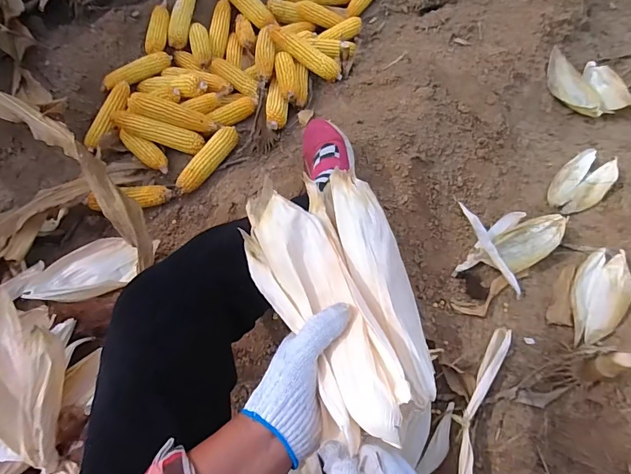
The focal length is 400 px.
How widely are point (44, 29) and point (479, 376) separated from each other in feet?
4.399

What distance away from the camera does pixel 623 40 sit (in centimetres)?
124.5

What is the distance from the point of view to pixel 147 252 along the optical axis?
0.683 m

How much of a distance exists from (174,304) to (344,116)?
644 mm

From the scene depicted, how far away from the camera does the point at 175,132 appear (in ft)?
3.058

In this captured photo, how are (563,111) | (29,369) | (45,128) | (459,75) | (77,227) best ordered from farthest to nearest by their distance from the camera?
(563,111) > (459,75) > (77,227) > (45,128) > (29,369)

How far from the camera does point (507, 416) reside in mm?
711

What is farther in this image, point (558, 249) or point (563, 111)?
point (563, 111)

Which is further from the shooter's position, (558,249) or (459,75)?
(459,75)

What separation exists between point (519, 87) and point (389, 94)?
391 millimetres

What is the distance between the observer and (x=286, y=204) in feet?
1.342

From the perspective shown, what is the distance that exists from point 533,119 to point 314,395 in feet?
3.384

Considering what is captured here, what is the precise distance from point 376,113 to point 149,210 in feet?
1.854

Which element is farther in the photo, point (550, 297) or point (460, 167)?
point (460, 167)

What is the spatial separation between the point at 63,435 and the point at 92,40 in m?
0.940

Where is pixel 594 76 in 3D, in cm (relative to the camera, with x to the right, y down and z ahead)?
(77.2, -44.7, 112.7)

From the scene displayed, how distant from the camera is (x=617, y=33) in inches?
49.05

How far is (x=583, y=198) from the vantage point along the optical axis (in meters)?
0.933

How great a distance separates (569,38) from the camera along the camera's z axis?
116.1 cm

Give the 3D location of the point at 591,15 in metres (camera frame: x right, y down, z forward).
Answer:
(0.838, -0.677, 1.233)

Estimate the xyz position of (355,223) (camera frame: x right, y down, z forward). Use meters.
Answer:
(0.038, -0.014, 0.395)

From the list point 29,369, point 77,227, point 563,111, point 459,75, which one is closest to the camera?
point 29,369

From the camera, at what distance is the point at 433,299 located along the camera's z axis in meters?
0.836
